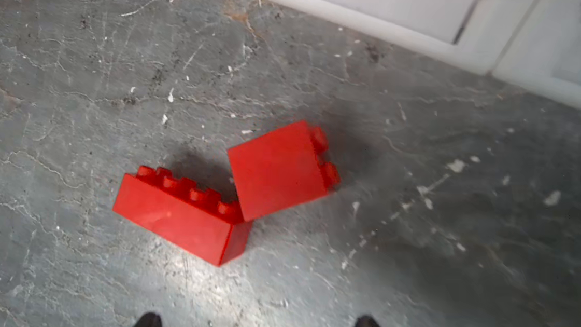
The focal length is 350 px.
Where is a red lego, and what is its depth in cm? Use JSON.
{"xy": [184, 212], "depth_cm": 16.1}
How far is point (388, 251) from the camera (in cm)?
16.1
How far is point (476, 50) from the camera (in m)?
0.127
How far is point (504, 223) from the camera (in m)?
0.148
